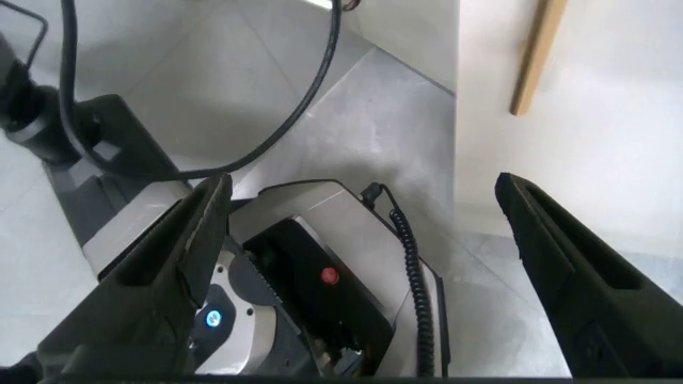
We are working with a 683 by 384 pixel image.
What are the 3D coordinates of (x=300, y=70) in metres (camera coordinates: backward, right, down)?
(-0.869, -0.103, -0.304)

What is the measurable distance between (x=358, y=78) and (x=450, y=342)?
27.66 inches

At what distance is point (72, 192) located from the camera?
0.560 m

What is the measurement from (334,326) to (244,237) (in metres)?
0.268

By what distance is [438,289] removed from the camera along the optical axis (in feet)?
2.373

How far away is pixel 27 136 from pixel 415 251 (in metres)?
0.680

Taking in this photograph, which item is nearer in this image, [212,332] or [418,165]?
[212,332]

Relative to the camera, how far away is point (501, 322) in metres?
0.714

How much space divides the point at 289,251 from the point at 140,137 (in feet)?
1.186

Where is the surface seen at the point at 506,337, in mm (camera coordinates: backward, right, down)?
(-703, 332, 293)

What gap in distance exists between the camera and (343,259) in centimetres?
74.6

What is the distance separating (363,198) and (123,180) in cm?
46.8

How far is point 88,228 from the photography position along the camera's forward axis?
1.733 ft

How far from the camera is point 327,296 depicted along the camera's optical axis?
725 millimetres

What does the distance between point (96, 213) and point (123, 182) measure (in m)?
0.064

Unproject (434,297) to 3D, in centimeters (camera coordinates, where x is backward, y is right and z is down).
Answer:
(-71.9, 19.1, 21.5)

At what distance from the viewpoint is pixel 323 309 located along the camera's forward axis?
717mm

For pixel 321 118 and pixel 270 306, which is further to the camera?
pixel 321 118

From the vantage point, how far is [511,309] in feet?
2.346

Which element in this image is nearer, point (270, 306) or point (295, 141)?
point (270, 306)

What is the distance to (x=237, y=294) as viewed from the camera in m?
0.603
